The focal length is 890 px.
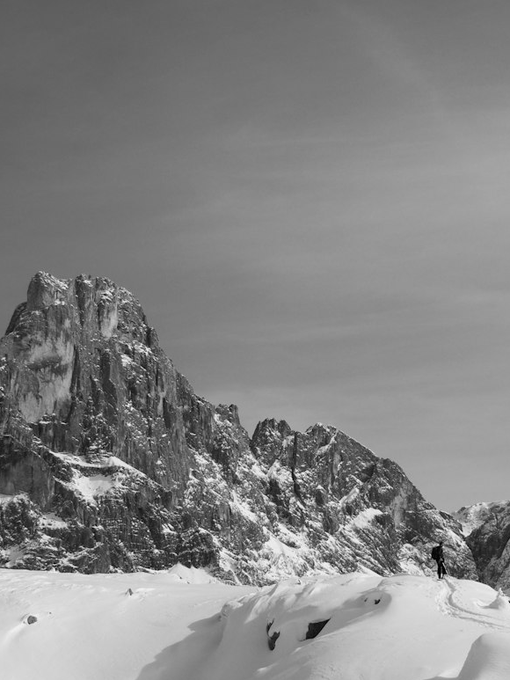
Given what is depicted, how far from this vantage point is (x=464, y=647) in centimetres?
2455

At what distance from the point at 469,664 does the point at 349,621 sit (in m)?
7.54

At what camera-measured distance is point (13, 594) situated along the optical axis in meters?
38.1

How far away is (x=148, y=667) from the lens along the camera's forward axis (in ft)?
109

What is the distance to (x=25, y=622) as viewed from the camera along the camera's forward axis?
3521 centimetres

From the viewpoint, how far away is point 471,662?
21716 mm

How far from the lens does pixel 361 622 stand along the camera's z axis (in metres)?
27.3

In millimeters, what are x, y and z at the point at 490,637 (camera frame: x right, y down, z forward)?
(6157, 7788, 22418)

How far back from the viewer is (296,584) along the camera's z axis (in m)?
36.1

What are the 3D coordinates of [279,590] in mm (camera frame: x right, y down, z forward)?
(958, 10076, 35012)

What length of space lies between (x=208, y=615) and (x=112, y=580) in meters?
8.84

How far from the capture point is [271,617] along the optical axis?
108 ft

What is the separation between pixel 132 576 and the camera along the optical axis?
153ft

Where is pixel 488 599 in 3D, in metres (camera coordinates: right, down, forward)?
(8.63, 9.60, 31.77)
